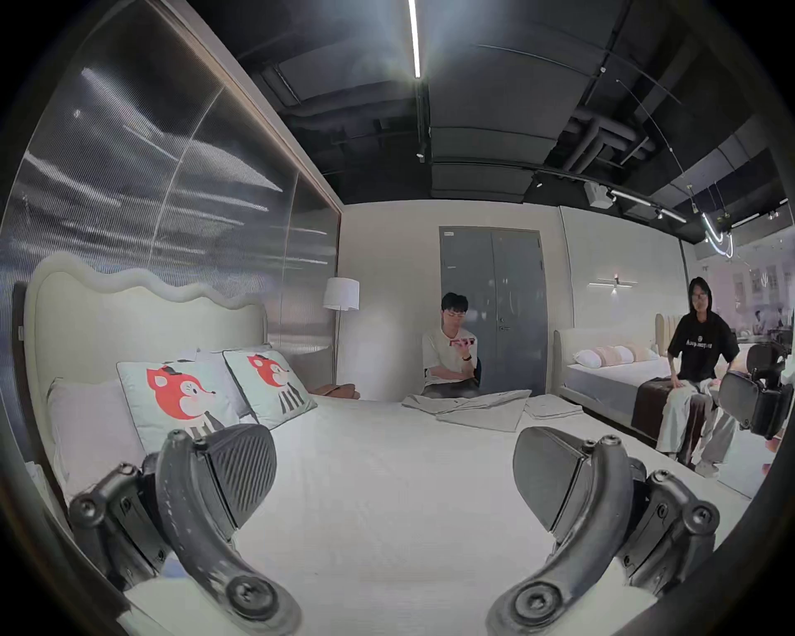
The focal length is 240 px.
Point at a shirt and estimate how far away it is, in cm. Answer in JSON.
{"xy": [437, 350], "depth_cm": 171.4}
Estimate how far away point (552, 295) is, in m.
2.74
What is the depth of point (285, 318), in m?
1.91
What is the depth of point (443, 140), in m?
1.89
